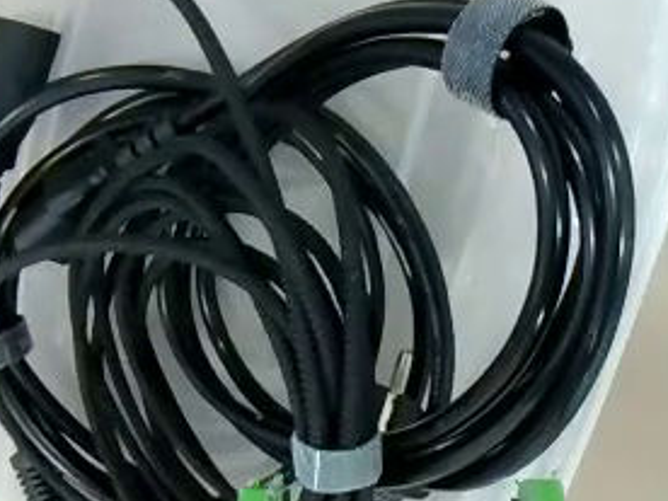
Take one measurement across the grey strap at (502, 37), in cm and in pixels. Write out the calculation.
Actual size ≈ 2.3 cm
Endpoints: (447, 86), (542, 3)
Size in the image = √((542 - 447)² + (86 - 3)²) = 126 px
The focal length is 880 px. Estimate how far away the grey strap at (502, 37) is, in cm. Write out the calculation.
Depth = focal length × actual size / size in the image = 880 × 2.3 / 126 = 16.1 cm
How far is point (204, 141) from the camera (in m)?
0.212
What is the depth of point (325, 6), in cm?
24.1
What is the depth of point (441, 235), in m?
0.266
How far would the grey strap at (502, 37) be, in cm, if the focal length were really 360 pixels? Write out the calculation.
Depth = focal length × actual size / size in the image = 360 × 2.3 / 126 = 6.6 cm
